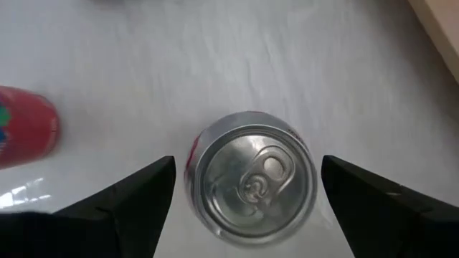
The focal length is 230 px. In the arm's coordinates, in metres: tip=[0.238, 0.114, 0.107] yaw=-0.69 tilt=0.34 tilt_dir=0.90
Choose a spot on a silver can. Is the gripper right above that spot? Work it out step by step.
Silver can: pixel (251, 176)
Where the gripper would land: (250, 169)
Offset right in the image ≈ 0.000 m
Offset up in the image ≈ -0.003 m
Image right, in the arm's axes = (cos(yaw), sin(yaw)) = (cos(-0.69), sin(-0.69)) = (0.771, -0.637)
Image up, in the arm's axes = (-sin(yaw), cos(yaw)) = (0.637, 0.771)
Move = offset right × image right + offset up × image up = 0.000 × (0.771, -0.637) + (-0.003) × (0.637, 0.771) = (-0.002, -0.002) m
Goal = tip + move = (0.238, 0.114) + (-0.002, -0.002) = (0.236, 0.112) m
Length of the move = √((-0.002)² + (-0.002)²) = 0.003 m
Lined up (within 0.02 m)? 0.003 < 0.02, so yes
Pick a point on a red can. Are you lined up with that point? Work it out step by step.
Red can: pixel (29, 120)
Where the gripper would land: (250, 169)
Offset right in the image ≈ -0.161 m
Offset up in the image ≈ 0.023 m
Image right, in the arm's axes = (cos(yaw), sin(yaw)) = (cos(-0.69), sin(-0.69)) = (0.771, -0.637)
Image up, in the arm's axes = (-sin(yaw), cos(yaw)) = (0.637, 0.771)
Move = offset right × image right + offset up × image up = -0.161 × (0.771, -0.637) + 0.023 × (0.637, 0.771) = (-0.109, 0.120) m
Goal = tip + move = (0.238, 0.114) + (-0.109, 0.120) = (0.129, 0.234) m
Length of the move = √((-0.109)² + 0.120²) = 0.162 m
Lined up (within 0.02 m)? 0.162 ≥ 0.02, so no
